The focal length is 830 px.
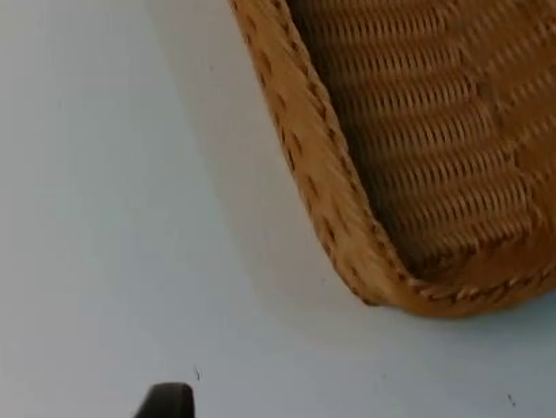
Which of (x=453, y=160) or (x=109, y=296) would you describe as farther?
(x=453, y=160)

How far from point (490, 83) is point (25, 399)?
0.343m

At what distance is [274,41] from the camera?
1.412 ft

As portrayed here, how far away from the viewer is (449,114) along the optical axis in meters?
0.516

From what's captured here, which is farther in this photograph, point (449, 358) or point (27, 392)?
point (449, 358)

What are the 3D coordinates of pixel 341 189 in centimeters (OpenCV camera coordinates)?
(3.0, -0.9, 39.5)

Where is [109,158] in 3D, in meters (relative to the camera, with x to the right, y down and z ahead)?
(-0.083, -0.025, 0.407)

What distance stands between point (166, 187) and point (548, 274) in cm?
18.9

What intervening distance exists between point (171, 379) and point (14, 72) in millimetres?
168

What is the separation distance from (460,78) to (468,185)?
0.077 metres

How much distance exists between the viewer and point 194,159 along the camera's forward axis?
42.9cm

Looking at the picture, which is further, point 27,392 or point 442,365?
point 442,365

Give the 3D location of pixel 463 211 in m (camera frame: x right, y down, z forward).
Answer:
(0.107, 0.001, 0.488)

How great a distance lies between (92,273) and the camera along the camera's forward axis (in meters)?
0.378

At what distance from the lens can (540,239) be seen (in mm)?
489

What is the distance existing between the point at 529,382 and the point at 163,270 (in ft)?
0.695

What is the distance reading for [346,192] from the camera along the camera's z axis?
39.0cm

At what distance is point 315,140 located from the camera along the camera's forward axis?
1.346ft

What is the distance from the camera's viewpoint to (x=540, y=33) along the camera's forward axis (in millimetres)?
506

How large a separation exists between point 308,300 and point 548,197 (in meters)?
0.176

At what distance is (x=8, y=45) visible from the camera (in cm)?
40.9
